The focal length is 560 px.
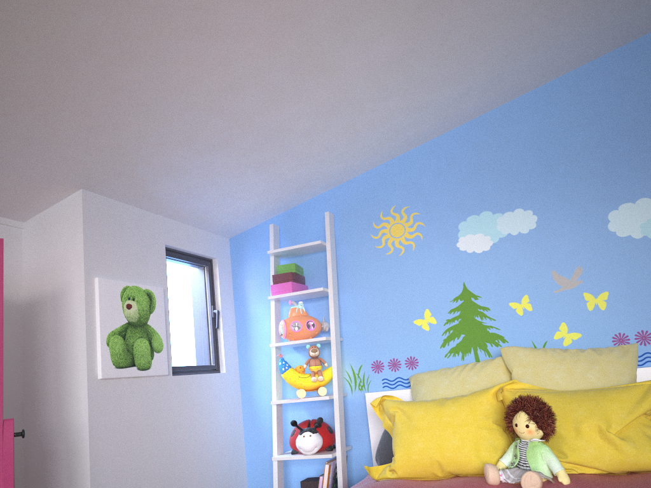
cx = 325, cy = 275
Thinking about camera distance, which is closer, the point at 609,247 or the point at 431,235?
the point at 609,247

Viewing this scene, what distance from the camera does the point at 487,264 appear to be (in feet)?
9.72

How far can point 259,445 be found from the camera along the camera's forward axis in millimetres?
3336

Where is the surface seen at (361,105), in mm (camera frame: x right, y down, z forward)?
(165, -778, 2579)

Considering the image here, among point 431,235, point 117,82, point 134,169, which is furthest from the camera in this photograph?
point 431,235

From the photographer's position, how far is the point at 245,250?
3541mm

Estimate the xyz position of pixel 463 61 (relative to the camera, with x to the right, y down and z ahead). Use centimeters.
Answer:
(61, -95, 250)

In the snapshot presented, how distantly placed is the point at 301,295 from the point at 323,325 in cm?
21

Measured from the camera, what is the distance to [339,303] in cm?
325

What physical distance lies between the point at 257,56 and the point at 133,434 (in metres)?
1.71

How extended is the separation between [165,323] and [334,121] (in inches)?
51.9

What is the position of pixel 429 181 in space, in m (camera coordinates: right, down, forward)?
(0.58, -0.52, 3.14)

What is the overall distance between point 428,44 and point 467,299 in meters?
1.31

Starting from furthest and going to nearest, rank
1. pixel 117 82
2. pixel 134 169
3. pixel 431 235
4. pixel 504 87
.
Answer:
pixel 431 235
pixel 504 87
pixel 134 169
pixel 117 82

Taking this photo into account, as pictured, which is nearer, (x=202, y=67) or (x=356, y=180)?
(x=202, y=67)

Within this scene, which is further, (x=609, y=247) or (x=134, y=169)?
(x=609, y=247)

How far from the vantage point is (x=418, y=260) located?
3107 millimetres

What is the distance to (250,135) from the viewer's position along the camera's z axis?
8.27 ft

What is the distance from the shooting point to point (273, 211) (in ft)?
11.2

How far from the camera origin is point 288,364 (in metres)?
3.03

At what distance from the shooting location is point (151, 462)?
103 inches

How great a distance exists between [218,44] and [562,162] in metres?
1.86

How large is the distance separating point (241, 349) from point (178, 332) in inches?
20.3
